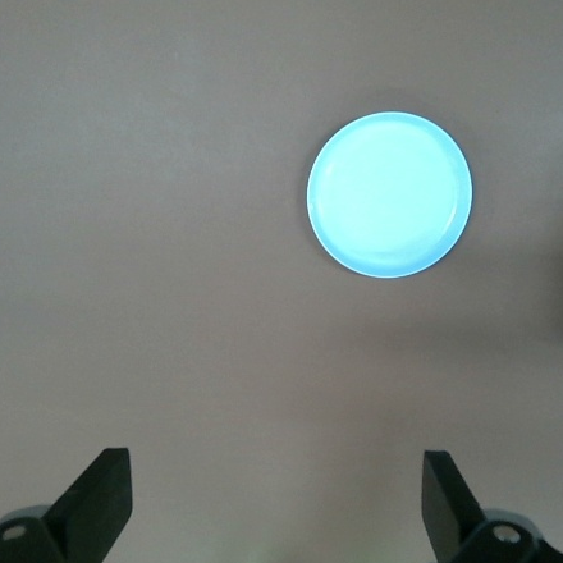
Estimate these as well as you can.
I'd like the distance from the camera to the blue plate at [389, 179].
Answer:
56.7 centimetres.
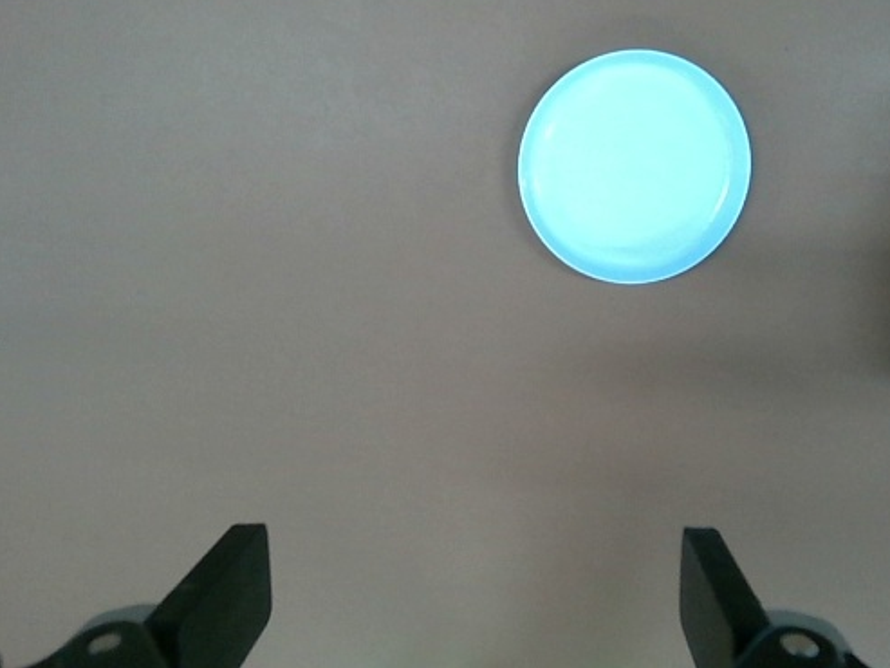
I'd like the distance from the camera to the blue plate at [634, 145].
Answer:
56.7 centimetres.
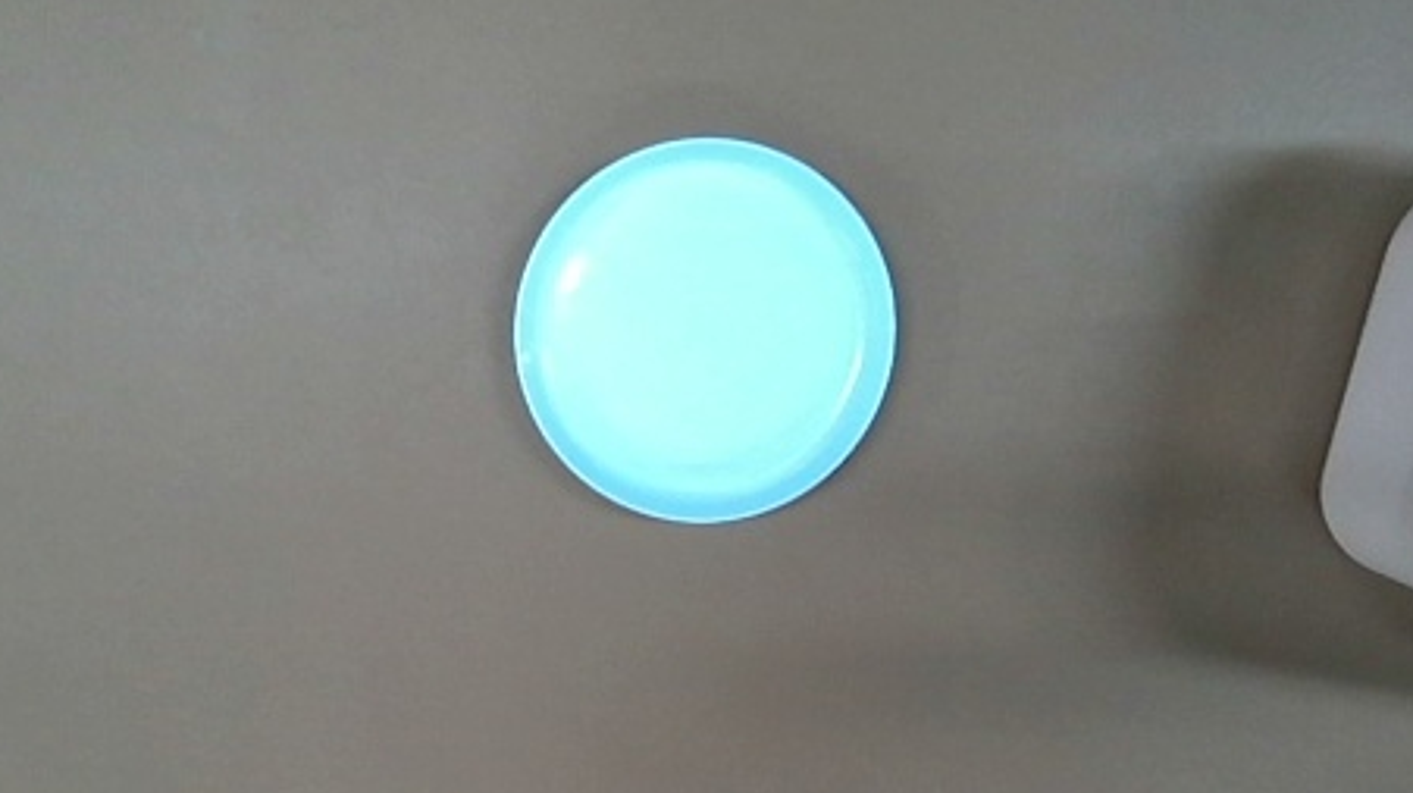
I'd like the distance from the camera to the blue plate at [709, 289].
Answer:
59.9 centimetres.
